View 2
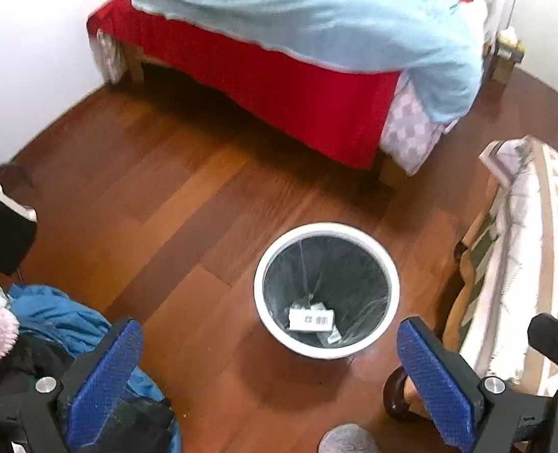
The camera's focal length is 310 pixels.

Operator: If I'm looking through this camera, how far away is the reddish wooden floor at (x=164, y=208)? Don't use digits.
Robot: ninety-seven centimetres
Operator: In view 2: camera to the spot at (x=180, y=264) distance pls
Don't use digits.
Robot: eighty-six centimetres
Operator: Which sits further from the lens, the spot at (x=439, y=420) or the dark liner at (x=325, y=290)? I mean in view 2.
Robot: the dark liner at (x=325, y=290)
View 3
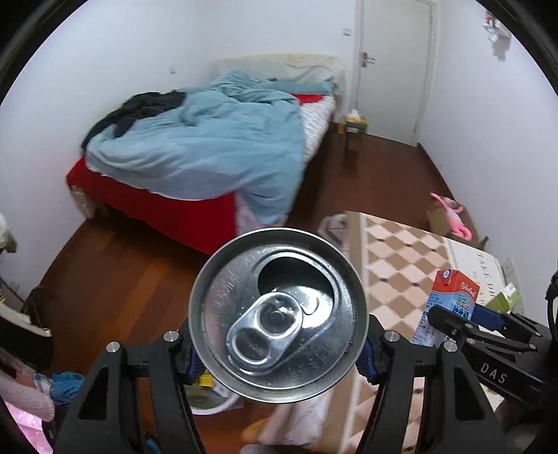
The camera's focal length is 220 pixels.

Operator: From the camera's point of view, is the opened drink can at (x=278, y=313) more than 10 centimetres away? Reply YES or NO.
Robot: NO
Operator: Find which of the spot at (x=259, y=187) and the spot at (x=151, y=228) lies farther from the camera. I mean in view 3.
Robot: the spot at (x=151, y=228)
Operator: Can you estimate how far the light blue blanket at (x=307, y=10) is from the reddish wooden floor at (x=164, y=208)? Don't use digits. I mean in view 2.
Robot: seventy-three centimetres
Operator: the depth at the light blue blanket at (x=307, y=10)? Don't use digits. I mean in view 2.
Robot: sixty-four centimetres
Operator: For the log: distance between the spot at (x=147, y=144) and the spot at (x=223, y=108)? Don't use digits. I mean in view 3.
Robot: forty-two centimetres
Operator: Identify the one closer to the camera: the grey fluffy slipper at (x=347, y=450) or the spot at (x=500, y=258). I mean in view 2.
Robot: the spot at (x=500, y=258)
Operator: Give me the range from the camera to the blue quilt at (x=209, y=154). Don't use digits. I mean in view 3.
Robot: sixty centimetres
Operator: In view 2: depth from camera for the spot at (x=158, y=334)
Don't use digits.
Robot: seventy-four centimetres
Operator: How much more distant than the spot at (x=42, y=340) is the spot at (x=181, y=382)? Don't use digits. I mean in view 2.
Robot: twenty-six centimetres
